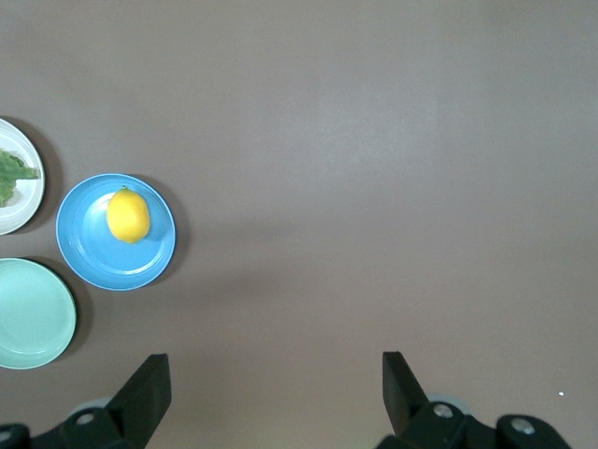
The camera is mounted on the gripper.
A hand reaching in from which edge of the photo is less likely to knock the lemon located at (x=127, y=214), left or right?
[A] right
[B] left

A

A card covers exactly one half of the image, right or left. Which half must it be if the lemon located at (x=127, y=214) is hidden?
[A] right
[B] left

B

